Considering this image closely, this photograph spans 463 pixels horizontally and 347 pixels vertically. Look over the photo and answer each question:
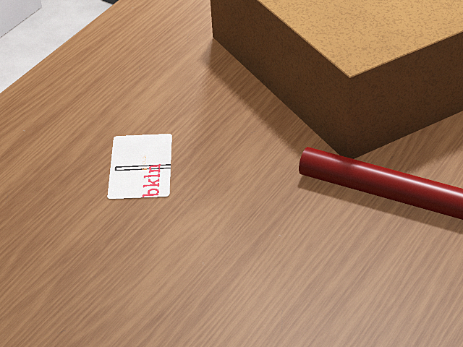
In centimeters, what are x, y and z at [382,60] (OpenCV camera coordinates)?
(12.8, -9.6, 92.7)

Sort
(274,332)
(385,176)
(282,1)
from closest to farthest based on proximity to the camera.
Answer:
(274,332) → (385,176) → (282,1)

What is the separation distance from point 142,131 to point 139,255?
161 millimetres

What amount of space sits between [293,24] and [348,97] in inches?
3.72

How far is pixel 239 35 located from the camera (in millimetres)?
1071

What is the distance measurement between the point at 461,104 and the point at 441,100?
1.18 inches

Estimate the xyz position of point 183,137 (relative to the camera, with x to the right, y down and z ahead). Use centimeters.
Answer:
(-4.4, -3.3, 100.9)

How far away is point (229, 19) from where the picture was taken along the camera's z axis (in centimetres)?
107.7

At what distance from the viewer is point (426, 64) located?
3.130 ft

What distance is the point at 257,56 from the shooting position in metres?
1.053

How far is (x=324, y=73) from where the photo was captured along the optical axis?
947mm

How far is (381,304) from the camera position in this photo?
84.5cm

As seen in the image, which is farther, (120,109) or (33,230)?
(120,109)

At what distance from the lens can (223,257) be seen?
2.923 feet

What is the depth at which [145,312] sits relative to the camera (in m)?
0.850

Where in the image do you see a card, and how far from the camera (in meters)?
[140,166], 0.980 meters

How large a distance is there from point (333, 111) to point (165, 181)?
0.525 ft

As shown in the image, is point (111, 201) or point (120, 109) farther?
point (120, 109)
